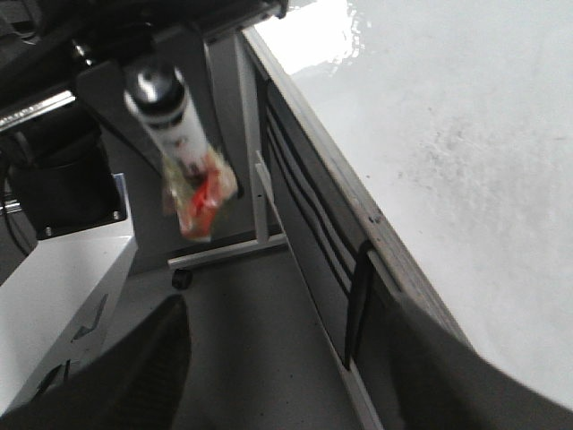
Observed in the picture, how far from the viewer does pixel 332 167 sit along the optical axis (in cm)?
40.2

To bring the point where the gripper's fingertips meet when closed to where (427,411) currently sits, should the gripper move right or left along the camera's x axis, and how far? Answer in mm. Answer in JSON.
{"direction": "right", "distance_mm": 25}

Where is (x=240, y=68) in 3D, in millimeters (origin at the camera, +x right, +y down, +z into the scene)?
(-111, -305, 979)

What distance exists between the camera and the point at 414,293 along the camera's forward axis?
0.299 meters

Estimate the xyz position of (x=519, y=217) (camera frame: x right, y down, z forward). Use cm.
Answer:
(13.8, 0.7, 26.6)

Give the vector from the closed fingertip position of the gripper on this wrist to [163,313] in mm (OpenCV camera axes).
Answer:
(-29, -8, -19)

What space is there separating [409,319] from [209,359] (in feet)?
3.807

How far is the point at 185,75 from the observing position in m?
0.187

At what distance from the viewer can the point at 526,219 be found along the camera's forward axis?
10.37 inches

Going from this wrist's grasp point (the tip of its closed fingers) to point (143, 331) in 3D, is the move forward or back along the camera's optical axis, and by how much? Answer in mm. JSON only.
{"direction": "back", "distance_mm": 27}

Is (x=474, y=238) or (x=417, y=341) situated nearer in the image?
(x=417, y=341)

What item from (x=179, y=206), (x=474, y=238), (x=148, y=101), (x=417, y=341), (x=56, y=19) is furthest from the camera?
(x=474, y=238)

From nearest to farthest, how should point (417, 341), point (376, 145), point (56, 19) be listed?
1. point (417, 341)
2. point (56, 19)
3. point (376, 145)

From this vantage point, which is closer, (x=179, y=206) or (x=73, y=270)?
(x=179, y=206)

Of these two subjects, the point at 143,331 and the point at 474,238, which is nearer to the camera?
the point at 143,331

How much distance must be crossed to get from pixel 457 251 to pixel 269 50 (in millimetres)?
375

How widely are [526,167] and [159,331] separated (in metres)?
0.257

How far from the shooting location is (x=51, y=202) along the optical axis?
436mm

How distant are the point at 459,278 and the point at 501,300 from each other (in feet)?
0.097

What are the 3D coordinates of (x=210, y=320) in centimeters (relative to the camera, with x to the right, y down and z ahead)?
(-22.4, 32.4, 124.4)

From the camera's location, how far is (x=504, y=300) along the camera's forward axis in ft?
0.848

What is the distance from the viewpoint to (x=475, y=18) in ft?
1.097

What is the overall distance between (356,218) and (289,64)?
0.246 m

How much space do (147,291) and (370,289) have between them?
0.970 meters

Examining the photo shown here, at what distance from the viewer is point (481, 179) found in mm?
293

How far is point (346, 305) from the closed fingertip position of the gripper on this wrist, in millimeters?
476

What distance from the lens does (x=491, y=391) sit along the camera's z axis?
0.070m
